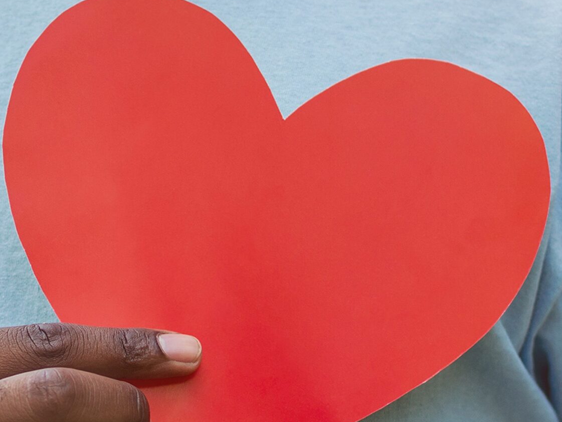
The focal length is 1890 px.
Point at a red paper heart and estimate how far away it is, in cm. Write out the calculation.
Pixel: (266, 221)
Endpoints: (4, 137), (509, 302)
Span in the image = sqrt((509 - 4)^2 + (302 - 137)^2) = 531 px
True span ≈ 18.5 cm
Depth = focal length * true span / span in the image = 1890 * 18.5 / 531 = 65.8 cm
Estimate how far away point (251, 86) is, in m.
0.669
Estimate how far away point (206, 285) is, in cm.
66.0
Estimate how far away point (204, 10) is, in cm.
67.6
